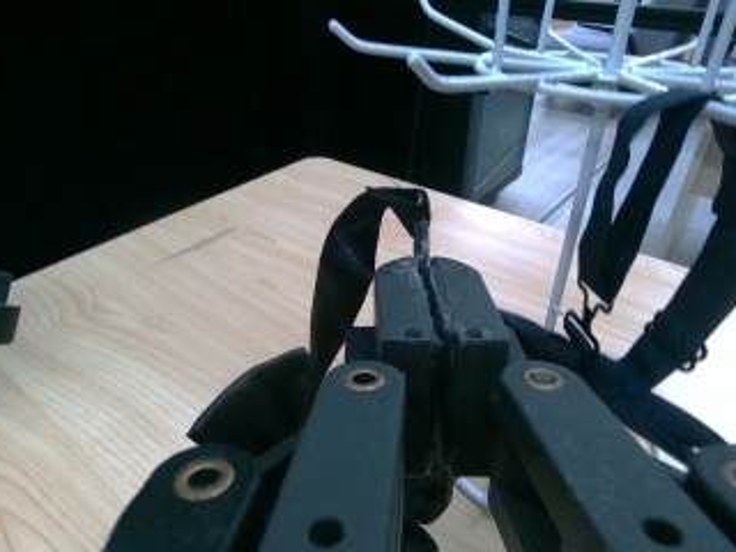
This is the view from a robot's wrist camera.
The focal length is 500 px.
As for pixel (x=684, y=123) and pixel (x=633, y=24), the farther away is pixel (x=633, y=24).
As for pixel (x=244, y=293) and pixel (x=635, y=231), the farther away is pixel (x=244, y=293).
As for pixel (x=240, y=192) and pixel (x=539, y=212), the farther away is pixel (x=539, y=212).
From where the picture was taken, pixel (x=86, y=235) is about 108 cm away.
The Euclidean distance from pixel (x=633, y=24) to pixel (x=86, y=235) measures 118 cm.
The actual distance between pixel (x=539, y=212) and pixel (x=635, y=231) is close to 189 cm.
